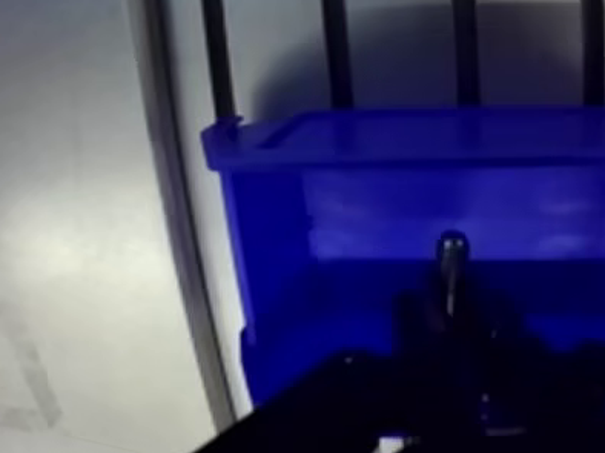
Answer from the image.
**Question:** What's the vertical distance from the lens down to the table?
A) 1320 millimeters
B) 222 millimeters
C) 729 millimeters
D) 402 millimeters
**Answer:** B) 222 millimeters

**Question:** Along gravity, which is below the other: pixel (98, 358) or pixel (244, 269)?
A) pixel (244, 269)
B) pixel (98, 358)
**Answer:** B) pixel (98, 358)

